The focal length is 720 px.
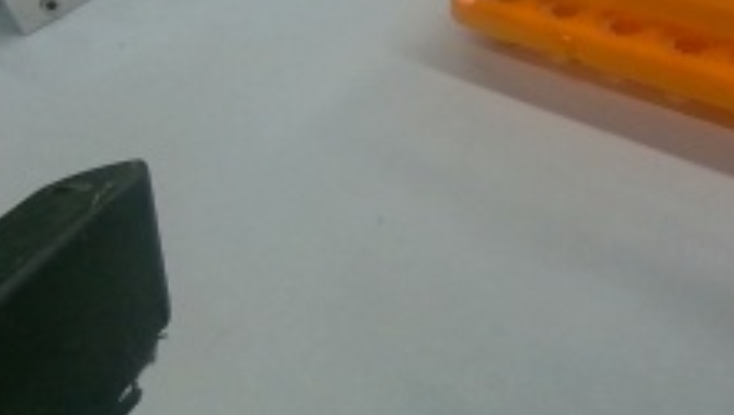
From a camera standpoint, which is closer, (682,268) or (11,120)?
(682,268)

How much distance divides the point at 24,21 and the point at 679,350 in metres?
0.291

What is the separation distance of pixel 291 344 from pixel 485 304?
5.1 cm

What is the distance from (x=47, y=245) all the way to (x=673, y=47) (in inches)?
7.51

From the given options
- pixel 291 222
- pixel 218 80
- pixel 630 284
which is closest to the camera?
pixel 630 284

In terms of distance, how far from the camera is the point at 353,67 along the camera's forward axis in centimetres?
26.8

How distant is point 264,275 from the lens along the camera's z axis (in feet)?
0.669

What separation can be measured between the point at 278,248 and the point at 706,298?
0.117m

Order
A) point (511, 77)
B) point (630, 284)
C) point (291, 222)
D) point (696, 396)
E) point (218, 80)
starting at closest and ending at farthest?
1. point (696, 396)
2. point (630, 284)
3. point (291, 222)
4. point (511, 77)
5. point (218, 80)

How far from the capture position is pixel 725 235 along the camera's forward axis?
18.5cm

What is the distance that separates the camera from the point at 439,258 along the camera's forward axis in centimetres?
19.7

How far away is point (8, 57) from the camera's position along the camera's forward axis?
31.1cm

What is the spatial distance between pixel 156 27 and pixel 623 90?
0.194 metres

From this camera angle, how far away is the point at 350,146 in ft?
0.775

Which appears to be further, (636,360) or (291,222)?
(291,222)

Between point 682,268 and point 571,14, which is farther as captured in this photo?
point 571,14

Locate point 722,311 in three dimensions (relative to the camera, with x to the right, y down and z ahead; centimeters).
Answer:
(8.8, 2.6, 16.9)

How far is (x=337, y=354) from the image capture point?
0.181 m

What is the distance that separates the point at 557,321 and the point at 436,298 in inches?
1.26

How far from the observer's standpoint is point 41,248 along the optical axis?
71 millimetres

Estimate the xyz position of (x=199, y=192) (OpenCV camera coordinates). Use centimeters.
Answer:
(-5.2, -0.5, 23.3)

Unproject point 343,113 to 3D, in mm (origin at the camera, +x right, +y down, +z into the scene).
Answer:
(-7, -32, 249)

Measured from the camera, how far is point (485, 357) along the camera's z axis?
0.173 m
